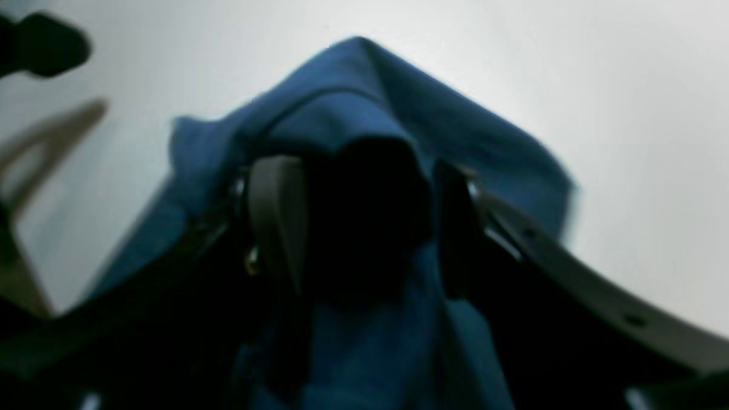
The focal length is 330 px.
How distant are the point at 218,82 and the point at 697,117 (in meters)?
0.330

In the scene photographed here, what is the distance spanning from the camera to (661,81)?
225 mm

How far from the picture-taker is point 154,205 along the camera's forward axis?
0.688 feet

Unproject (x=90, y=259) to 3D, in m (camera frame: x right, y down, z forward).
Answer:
(-0.168, 0.034, 0.203)

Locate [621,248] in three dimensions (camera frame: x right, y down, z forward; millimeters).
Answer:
(143, 24, 182)

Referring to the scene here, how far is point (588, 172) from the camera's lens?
0.200m

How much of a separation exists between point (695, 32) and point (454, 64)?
0.609 feet

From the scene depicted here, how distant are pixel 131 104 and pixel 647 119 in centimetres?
36.0

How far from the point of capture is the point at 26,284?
0.689 feet

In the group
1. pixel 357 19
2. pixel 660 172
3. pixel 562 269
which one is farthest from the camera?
pixel 357 19

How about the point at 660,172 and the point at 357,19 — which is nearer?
the point at 660,172

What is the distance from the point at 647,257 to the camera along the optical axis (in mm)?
179

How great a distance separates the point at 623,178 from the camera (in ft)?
0.649

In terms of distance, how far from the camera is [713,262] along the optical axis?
17.7 cm

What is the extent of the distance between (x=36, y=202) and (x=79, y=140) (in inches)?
1.99

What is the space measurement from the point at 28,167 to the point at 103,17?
0.141 meters

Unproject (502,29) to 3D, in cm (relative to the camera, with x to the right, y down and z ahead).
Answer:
(10.5, -13.3, 24.9)

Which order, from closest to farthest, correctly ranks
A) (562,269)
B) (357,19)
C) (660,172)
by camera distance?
(562,269)
(660,172)
(357,19)

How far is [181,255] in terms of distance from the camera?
7.0cm

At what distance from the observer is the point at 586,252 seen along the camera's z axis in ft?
0.596

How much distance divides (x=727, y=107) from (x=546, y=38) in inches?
4.96

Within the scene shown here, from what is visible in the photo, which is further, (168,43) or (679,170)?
(168,43)

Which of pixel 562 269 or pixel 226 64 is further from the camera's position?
pixel 226 64
